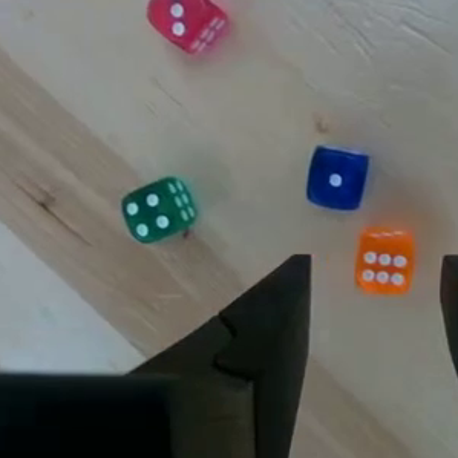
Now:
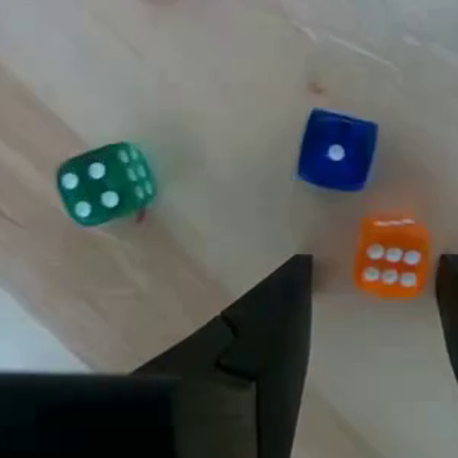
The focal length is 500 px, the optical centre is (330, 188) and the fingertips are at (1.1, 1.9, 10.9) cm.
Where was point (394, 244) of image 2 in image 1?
[384, 251]
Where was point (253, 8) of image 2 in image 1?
[269, 69]
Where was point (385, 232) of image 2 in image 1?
[378, 241]
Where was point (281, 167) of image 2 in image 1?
[295, 192]
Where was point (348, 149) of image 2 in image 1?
[345, 177]
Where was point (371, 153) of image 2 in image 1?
[364, 180]
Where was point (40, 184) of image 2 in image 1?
[109, 212]
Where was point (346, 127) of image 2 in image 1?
[343, 160]
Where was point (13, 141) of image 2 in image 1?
[87, 179]
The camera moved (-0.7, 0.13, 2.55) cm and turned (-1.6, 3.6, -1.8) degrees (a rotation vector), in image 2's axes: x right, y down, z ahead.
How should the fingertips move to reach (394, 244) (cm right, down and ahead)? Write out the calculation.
In image 1: (384, 251)
Lens distortion: small
Corrected for the turn = (384, 251) rotated by (1.6, -3.6, 1.8) degrees = (351, 238)
Shift in x = 351 − 394 = -43 px
Pixels from centre = 351 − 330 = 21 px
Depth = (focal length × move right − pixels from centre × move ahead) ÷ shift = (500 × (-0.7) − 21 × 2.55) ÷ (-43) = (-350 − 53.55) ÷ (-43) = -403.55 ÷ (-43) = 9.4 cm
Right of the camera = (x − centre x) × depth ÷ focal length = (394 − 330) × 9.4 ÷ 500 = 1.2 cm
Down from the camera = (y − centre y) × depth ÷ focal length = (244 − 188) × 9.4 ÷ 500 = 1.1 cm
Offset = (right, down, depth) − fingertips = (1.2, 1.1, 9.4) − (1.1, 1.9, 10.9) = (0.1, -0.8, -1.5) cm
Would the fingertips close on that exact spot? maybe
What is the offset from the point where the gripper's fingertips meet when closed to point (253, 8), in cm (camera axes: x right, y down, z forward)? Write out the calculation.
In image 1: (269, 69)
Lens distortion: small
Corrected for the turn = (269, 69) rotated by (1.6, -3.6, 1.8) degrees = (240, 51)
Shift in y = 51 − 8 = 43 px
Pixels from centre = 51 − 188 = -137 px
Depth = (focal length × move down − pixels from centre × move ahead) ÷ shift = (500 × 0.13 − (-137) × 2.55) ÷ 43 = (65 − (-349.35)) ÷ 43 = 414.35 ÷ 43 = 9.6 cm
Right of the camera = (x − centre x) × depth ÷ focal length = (253 − 330) × 9.6 ÷ 500 = -1.5 cm
Down from the camera = (y − centre y) × depth ÷ focal length = (8 − 188) × 9.6 ÷ 500 = -3.5 cm
Offset = (right, down, depth) − fingertips = (-1.5, -3.5, 9.6) − (1.1, 1.9, 10.9) = (-2.6, -5.4, -1.3) cm
Would the fingertips close on that exact spot? no
